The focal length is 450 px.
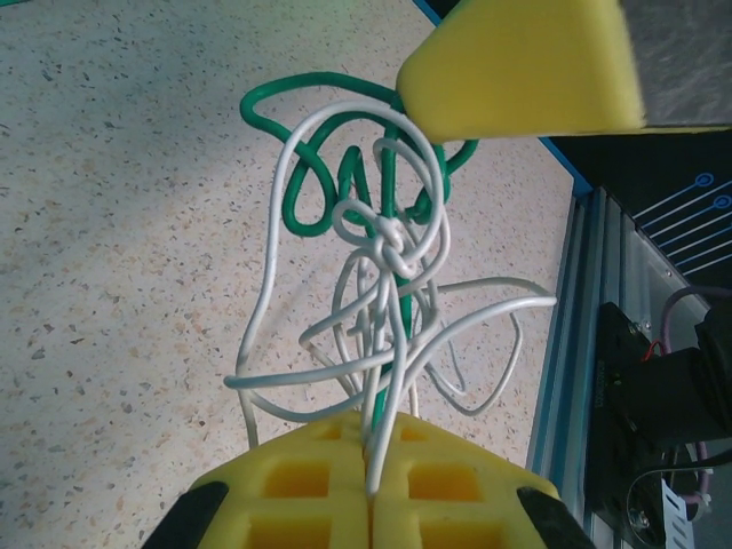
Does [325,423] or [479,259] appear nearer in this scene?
[325,423]

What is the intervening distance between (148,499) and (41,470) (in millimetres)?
34

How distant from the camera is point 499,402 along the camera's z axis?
275 millimetres

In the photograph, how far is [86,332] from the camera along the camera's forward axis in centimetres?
16.3

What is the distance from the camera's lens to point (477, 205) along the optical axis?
14.34 inches

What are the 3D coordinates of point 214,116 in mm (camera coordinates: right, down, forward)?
(-83, -87, 244)

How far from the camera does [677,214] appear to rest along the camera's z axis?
0.545 metres

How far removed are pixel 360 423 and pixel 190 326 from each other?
12.8 centimetres

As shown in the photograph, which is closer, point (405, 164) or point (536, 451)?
point (536, 451)

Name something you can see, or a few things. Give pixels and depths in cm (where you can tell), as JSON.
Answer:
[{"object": "green cable", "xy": [300, 195]}, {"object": "small knot", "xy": [391, 245], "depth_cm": 8.1}, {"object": "white cable", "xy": [265, 287]}]

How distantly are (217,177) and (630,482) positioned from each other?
0.326 metres

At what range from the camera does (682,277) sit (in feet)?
1.927

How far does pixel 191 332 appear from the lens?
0.608ft

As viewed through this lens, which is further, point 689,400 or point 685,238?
point 685,238

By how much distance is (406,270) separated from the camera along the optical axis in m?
0.079

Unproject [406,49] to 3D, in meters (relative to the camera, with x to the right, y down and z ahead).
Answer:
(0.038, -0.210, 0.415)

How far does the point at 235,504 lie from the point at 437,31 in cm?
8.1

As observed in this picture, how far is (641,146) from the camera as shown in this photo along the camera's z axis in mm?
517
